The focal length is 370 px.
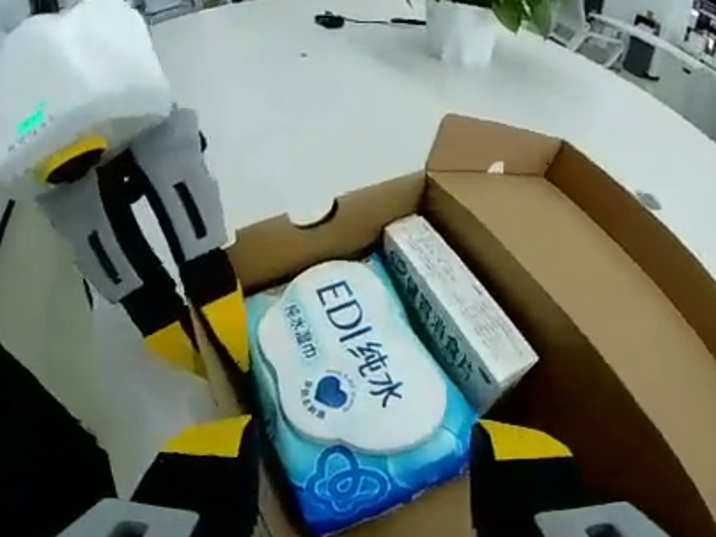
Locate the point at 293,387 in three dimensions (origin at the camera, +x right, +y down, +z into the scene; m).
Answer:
(-0.030, 0.056, 0.167)

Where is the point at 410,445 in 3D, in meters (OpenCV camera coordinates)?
(0.023, 0.078, 0.150)

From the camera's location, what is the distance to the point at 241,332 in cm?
17.5

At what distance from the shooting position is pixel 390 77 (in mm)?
569

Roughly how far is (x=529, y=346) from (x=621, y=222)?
0.16m

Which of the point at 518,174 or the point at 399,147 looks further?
the point at 399,147

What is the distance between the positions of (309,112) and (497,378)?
1.401ft

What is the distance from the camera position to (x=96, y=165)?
124 mm

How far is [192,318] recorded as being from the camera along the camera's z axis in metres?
0.16

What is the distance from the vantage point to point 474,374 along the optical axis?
179 millimetres

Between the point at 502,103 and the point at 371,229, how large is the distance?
1.440 feet

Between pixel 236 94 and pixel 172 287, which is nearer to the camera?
pixel 172 287

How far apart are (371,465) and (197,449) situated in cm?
9.0

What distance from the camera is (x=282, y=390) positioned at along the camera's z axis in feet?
0.55

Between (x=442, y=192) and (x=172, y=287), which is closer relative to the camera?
(x=172, y=287)

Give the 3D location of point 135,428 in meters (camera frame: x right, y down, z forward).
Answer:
(-0.148, 0.109, 0.202)

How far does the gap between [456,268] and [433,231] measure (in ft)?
0.10

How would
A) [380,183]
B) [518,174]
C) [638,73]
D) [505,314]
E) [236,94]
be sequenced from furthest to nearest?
[638,73]
[236,94]
[518,174]
[380,183]
[505,314]

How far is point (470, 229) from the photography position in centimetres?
20.2

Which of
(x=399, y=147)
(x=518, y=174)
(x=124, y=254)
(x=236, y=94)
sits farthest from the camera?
(x=236, y=94)

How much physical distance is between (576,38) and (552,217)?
98.01 inches

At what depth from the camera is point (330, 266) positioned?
8.50 inches

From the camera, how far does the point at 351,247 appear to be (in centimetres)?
23.0
